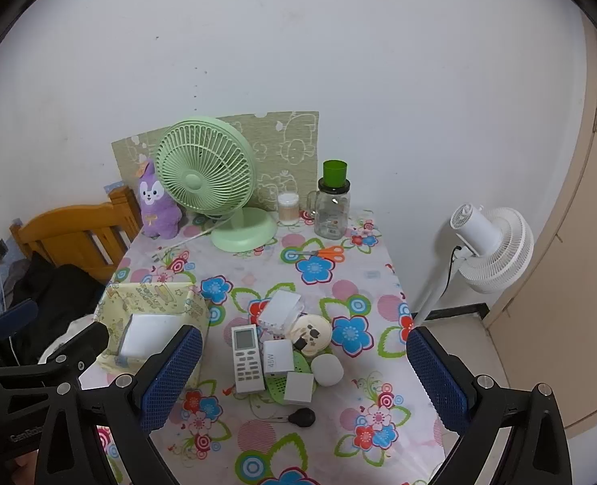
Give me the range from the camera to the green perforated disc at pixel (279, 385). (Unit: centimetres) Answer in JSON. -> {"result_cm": 33.5}
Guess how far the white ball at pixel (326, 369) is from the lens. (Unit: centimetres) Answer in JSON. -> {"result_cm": 34.8}
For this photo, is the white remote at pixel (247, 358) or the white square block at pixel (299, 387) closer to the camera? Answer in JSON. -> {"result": "white square block"}
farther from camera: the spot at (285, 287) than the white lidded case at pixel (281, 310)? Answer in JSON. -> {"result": true}
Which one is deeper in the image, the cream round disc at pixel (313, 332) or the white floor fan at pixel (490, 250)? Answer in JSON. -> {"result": "white floor fan"}
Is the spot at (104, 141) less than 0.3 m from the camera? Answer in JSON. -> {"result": false}
